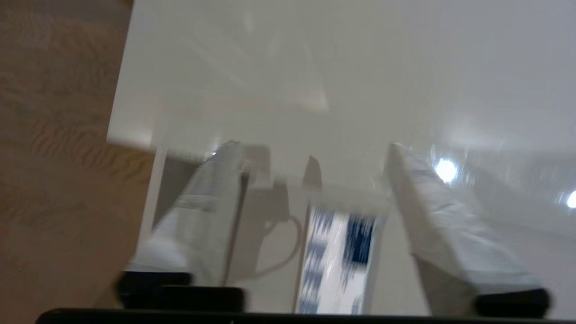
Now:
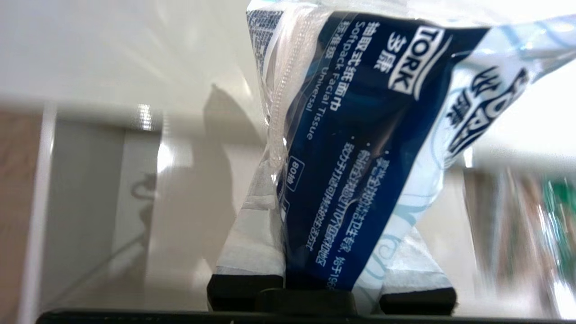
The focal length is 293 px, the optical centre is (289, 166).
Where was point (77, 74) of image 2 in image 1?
[189, 133]
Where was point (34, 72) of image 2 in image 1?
[154, 127]
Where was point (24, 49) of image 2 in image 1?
[149, 106]
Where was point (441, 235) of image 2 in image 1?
out of view
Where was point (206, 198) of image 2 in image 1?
[287, 246]
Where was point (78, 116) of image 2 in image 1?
[181, 159]
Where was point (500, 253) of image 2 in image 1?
out of view
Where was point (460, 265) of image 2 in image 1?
out of view
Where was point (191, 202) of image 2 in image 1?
[271, 248]
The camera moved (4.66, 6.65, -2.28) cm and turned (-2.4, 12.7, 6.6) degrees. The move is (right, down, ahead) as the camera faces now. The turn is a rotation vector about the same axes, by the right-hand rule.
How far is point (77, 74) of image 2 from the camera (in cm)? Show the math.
In image 1: (189, 133)
Lens distortion: small
Corrected for the turn = (189, 133) rotated by (2.4, -12.7, -6.6) degrees = (104, 133)
Shift in y = 133 − 74 = 59 px
Pixels from centre = 133 − 166 = -33 px
Depth = (focal length × move down − pixels from centre × move ahead) / shift = (293 × 6.65 − (-33) × (-2.28)) / 59 = (1948.45 − 75.24) / 59 = 1873.21 / 59 = 31.7 cm
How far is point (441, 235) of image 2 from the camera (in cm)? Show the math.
In image 1: out of view, so can't triangulate
Depth by eye ≈ 53.1 cm
